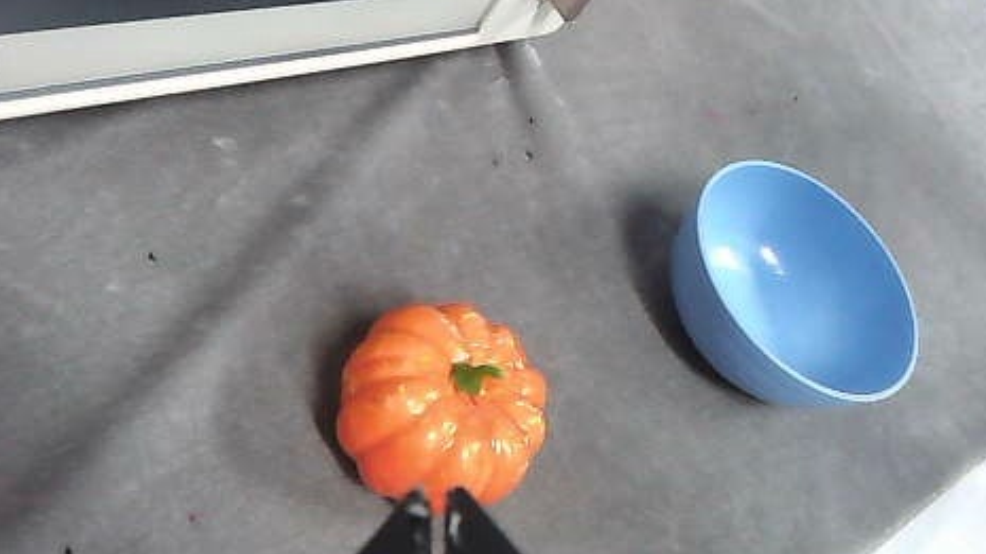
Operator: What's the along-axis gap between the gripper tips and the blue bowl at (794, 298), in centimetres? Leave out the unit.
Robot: 38
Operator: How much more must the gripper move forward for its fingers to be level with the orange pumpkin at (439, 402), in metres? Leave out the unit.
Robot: 0.20
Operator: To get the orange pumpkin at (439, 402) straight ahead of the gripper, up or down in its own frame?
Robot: down
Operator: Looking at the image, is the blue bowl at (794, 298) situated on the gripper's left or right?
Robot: right
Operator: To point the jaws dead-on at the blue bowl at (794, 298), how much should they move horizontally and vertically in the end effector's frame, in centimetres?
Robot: 19 right; 12 down
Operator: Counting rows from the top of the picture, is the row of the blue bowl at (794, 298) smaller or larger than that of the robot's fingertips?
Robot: smaller
